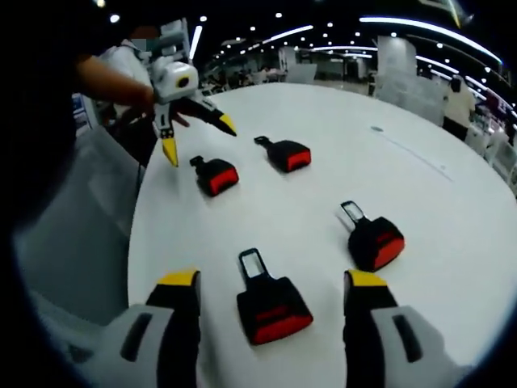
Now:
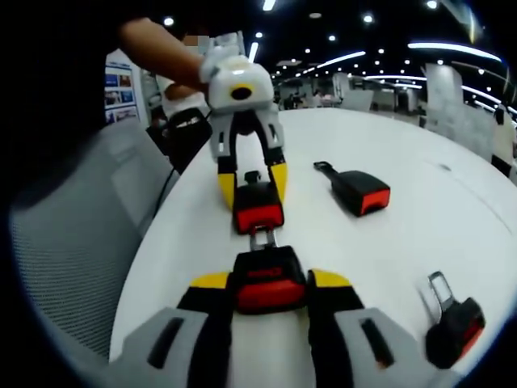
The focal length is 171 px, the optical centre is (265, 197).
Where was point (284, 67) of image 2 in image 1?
[228, 46]
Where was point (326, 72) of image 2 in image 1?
[272, 47]
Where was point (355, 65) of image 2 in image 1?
[302, 39]
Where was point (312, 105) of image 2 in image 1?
[257, 80]
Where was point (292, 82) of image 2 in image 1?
[236, 60]
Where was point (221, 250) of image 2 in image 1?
[193, 212]
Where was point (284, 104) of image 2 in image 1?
[229, 83]
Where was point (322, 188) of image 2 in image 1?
[260, 156]
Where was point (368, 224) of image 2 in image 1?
[296, 177]
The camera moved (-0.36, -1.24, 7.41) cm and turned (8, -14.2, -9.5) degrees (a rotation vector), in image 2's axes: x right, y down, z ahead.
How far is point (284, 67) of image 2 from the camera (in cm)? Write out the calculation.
Same point in image 1: (228, 46)
Lens distortion: too large to triangulate
Estimated depth ≈ 507.7 cm
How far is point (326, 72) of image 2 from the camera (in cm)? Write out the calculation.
Same point in image 1: (272, 47)
Lens distortion: too large to triangulate
Estimated depth ≈ 471.6 cm
